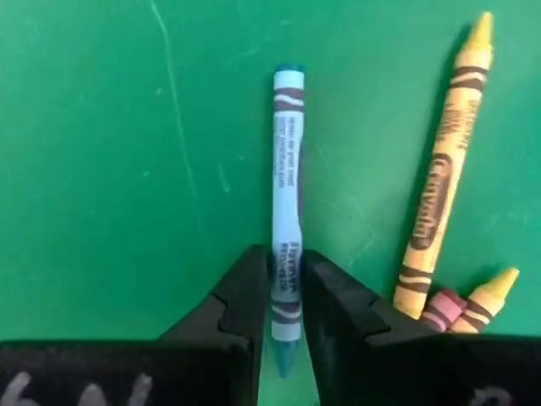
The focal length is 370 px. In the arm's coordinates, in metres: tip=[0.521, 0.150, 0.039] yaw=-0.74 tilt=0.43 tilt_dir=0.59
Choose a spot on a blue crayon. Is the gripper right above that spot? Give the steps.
Blue crayon: pixel (286, 169)
Going straight down, the gripper lands at: (278, 267)
Gap right in the picture ≈ 0.001 m
Gap up in the picture ≈ 0.028 m
Picture right, in the arm's axes = (cos(yaw), sin(yaw)) = (cos(-0.74), sin(-0.74)) = (0.738, -0.674)
Picture up, in the arm's axes = (-sin(yaw), cos(yaw)) = (0.674, 0.738)
Move = gap right · picture right + gap up · picture up = 0.001 · (0.738, -0.674) + 0.028 · (0.674, 0.738) = (0.020, 0.020) m
New position = tip + move = (0.521, 0.150) + (0.020, 0.020) = (0.541, 0.170) m
Distance to move = √(0.020² + 0.020²) = 0.028 m
Lined up (within 0.02 m)? 0.028 ≥ 0.02, so no
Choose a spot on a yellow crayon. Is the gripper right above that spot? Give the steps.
Yellow crayon: pixel (443, 169)
Going straight down, the gripper lands at: (278, 267)
Gap right in the picture ≈ 0.046 m
Gap up in the picture ≈ 0.028 m
Picture right, in the arm's axes = (cos(yaw), sin(yaw)) = (cos(-0.74), sin(-0.74)) = (0.738, -0.674)
Picture up, in the arm's axes = (-sin(yaw), cos(yaw)) = (0.674, 0.738)
Move = gap right · picture right + gap up · picture up = 0.046 · (0.738, -0.674) + 0.028 · (0.674, 0.738) = (0.053, -0.010) m
New position = tip + move = (0.521, 0.150) + (0.053, -0.010) = (0.574, 0.140) m
Distance to move = √(0.053² + (-0.010)²) = 0.054 m
Lined up (within 0.02 m)? 0.054 ≥ 0.02, so no
